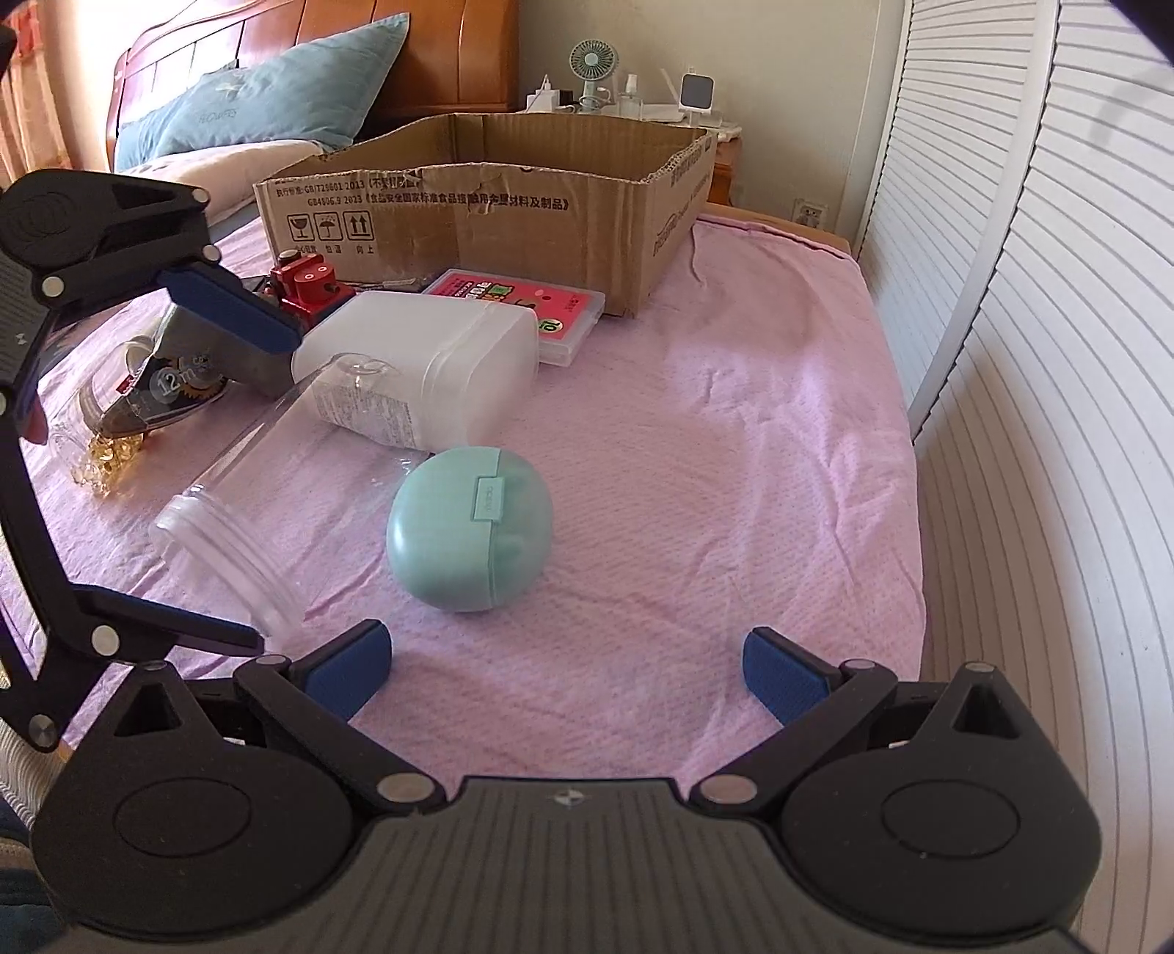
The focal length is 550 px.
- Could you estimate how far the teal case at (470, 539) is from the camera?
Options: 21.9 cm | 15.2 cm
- 15.2 cm
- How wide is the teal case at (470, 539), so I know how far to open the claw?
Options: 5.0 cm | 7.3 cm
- 5.0 cm
